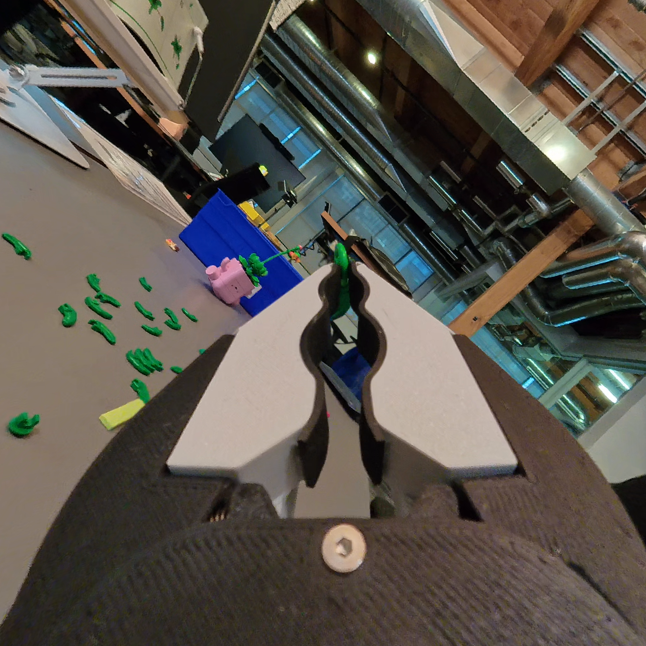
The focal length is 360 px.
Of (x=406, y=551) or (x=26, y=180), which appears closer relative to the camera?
(x=406, y=551)

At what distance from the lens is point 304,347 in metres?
0.09

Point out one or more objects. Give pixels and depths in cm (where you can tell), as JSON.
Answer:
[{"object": "thin green stem", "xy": [342, 260], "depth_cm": 13.1}, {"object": "yellow bar", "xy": [121, 413]}, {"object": "blue bin", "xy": [225, 237], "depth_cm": 60.3}, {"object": "pink pot", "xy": [230, 282], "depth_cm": 51.6}]

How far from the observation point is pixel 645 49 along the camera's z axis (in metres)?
2.15

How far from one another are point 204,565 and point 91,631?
1.3cm

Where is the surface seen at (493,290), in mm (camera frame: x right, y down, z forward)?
(1466, -291, 2990)

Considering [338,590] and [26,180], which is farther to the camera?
[26,180]

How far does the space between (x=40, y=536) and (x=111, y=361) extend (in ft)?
0.37

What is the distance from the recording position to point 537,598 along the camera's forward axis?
46 mm

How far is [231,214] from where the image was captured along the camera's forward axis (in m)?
0.59

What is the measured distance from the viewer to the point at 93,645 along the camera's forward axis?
0.153 ft

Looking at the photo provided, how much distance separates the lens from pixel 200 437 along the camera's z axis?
73mm

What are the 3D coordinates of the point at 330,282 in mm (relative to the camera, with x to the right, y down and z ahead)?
(3, -14, 117)

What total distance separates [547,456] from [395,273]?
1.87 m

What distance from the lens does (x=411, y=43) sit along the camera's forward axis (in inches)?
106.36

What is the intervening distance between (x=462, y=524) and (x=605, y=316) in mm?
4713

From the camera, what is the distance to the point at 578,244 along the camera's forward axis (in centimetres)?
321.1
